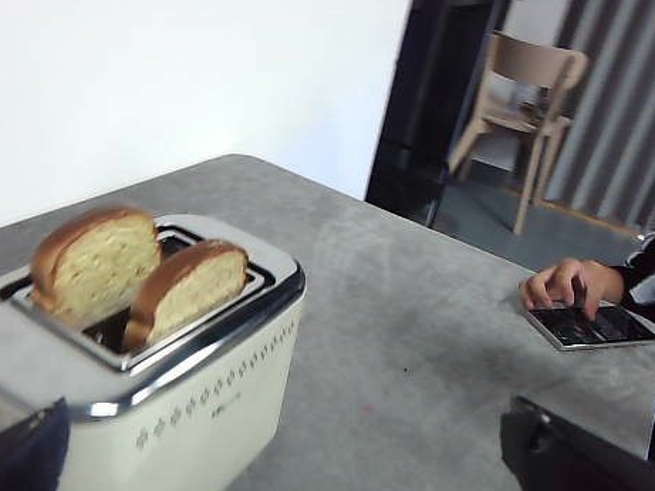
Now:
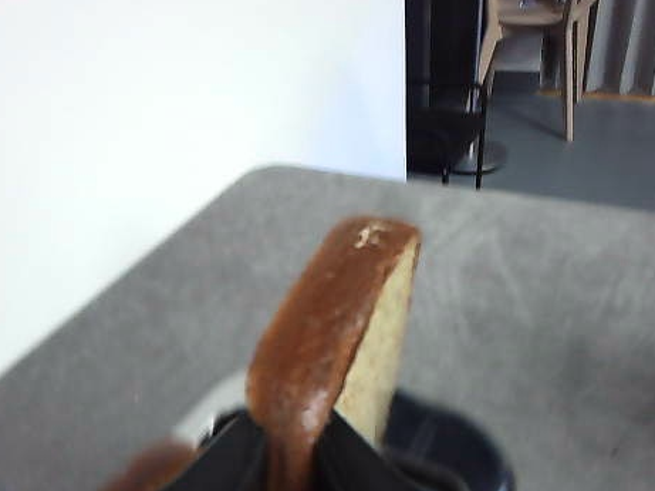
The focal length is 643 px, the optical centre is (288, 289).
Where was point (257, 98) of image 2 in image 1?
[250, 101]
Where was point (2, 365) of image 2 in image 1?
[6, 222]
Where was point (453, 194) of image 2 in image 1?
[371, 210]
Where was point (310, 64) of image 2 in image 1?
[299, 90]
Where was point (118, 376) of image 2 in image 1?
hidden
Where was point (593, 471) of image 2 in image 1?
[386, 375]
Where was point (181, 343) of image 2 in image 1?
hidden
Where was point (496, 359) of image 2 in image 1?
[355, 307]
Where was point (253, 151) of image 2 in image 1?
[236, 140]
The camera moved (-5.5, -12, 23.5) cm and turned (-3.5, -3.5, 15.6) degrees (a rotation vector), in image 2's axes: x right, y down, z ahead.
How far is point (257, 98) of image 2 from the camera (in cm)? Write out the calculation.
Same point in image 1: (250, 101)
Lens distortion: small
Corrected for the turn = (250, 101) rotated by (3.5, 3.5, -15.6) degrees = (233, 71)
Disparity in y = 71 - 98 = -27 px
Pixels from centre = 71 - 289 = -218 px
Depth = (focal length * move down - pixels from centre * move ahead) / disparity = (643 * (-12) - (-218) * 23.5) / (-27) = (-7716 - (-5123)) / (-27) = -2593 / (-27) = 96.0 cm
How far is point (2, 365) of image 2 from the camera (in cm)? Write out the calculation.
Same point in image 1: (6, 222)
Lens distortion: small
Corrected for the turn = (6, 222) rotated by (3.5, 3.5, -15.6) degrees = (37, 256)
Disparity in y = 256 - 365 = -109 px
Pixels from centre = 256 - 289 = -33 px
Depth = (focal length * move down - pixels from centre * move ahead) / disparity = (643 * (-12) - (-33) * 23.5) / (-109) = (-7716 - (-775.5)) / (-109) = -6940.5 / (-109) = 63.7 cm
